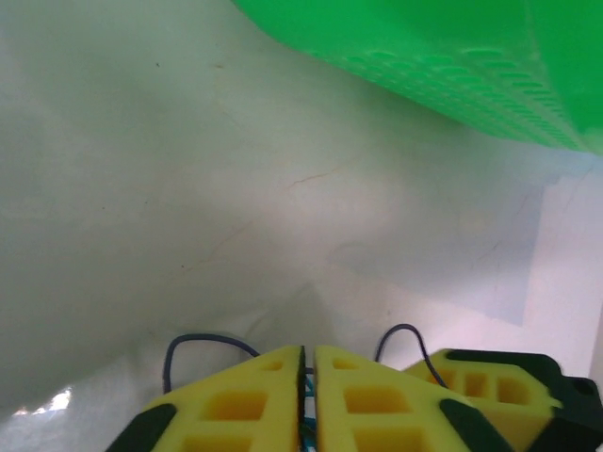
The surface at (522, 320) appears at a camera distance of 13 inches.
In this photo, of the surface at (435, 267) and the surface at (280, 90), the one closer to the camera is the surface at (280, 90).
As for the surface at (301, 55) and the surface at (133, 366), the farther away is the surface at (301, 55).
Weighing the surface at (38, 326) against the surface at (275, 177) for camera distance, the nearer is the surface at (38, 326).
